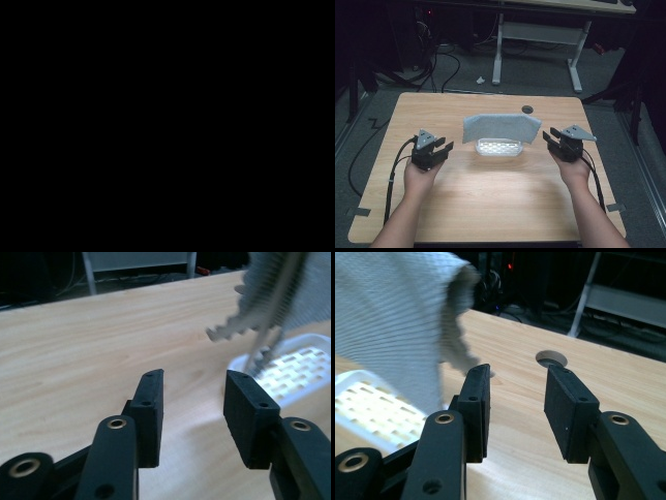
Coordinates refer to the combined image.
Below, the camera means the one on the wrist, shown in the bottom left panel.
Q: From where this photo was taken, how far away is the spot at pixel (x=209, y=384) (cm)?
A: Its depth is about 24.6 centimetres.
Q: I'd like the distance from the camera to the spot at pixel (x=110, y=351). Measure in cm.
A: About 27.9 centimetres.
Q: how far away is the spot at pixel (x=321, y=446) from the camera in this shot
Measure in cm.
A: The depth is 5.7 centimetres.
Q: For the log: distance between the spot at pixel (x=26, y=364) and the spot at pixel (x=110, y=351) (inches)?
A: My estimate is 3.7 inches.
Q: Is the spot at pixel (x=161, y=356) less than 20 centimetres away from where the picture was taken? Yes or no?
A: No.
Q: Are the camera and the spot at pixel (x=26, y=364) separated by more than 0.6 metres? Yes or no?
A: No.
